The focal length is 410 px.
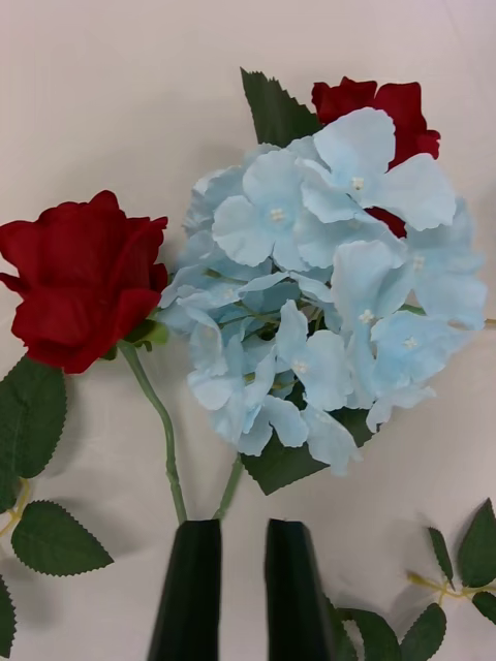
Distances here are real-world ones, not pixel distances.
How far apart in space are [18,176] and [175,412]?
0.160 meters

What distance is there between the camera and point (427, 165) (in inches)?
5.94

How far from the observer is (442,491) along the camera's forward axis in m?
0.273

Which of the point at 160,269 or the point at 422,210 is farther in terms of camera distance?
the point at 160,269

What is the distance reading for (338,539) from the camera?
10.22 inches

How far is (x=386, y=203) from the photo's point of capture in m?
0.150

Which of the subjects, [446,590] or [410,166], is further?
[446,590]

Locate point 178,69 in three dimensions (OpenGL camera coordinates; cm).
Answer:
(-4.0, 15.4, -23.7)

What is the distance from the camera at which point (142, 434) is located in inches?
9.31

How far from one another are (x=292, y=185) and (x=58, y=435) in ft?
0.566

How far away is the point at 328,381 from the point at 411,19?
0.850 ft

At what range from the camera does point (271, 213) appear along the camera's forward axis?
0.175 meters

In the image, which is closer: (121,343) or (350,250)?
(350,250)

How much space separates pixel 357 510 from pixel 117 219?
226 millimetres

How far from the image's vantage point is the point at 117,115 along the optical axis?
0.231m

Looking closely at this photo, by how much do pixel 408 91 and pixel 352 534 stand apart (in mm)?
256

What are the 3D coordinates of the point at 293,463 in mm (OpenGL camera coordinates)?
(27, -75, -230)

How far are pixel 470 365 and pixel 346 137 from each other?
19.1 cm

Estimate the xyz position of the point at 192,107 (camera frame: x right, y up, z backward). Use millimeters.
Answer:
(-31, 132, -239)

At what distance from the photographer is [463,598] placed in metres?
0.275

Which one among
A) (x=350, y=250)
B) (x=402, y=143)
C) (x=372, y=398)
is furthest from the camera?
(x=402, y=143)

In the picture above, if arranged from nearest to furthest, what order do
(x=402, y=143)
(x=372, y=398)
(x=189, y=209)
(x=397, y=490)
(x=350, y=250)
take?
1. (x=350, y=250)
2. (x=372, y=398)
3. (x=402, y=143)
4. (x=189, y=209)
5. (x=397, y=490)

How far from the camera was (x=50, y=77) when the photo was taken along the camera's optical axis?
0.224 meters
